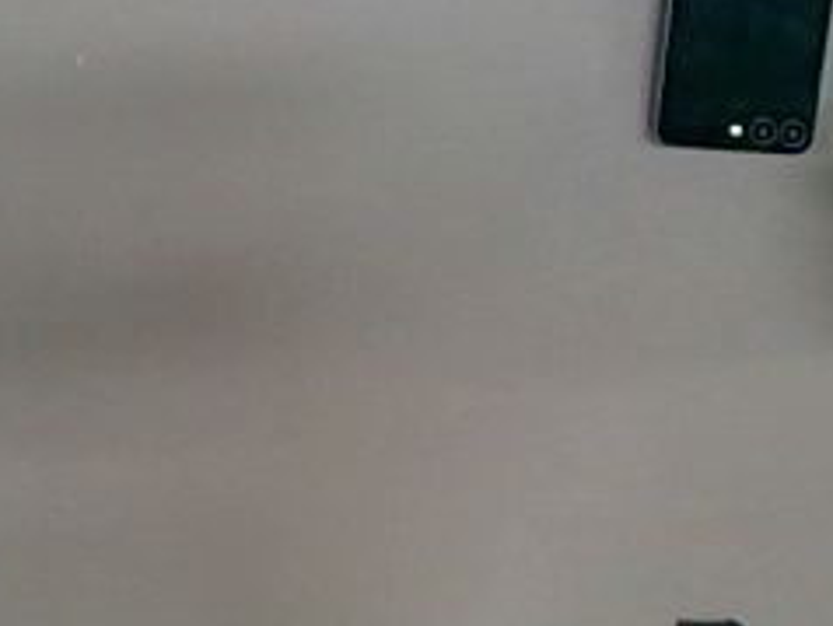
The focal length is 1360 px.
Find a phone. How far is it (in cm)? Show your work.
Position in the image: (743, 22)
Opposite edges: (658, 48), (822, 62)
Apparent span = sqrt((822 - 658)^2 + (62 - 48)^2) = 165 px
Physical span: about 7.2 cm
Distance = focal length * physical span / apparent span = 1360 * 7.2 / 165 = 59.3 cm
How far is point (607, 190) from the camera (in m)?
0.614
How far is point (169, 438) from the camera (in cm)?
64.6
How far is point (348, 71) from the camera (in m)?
0.605
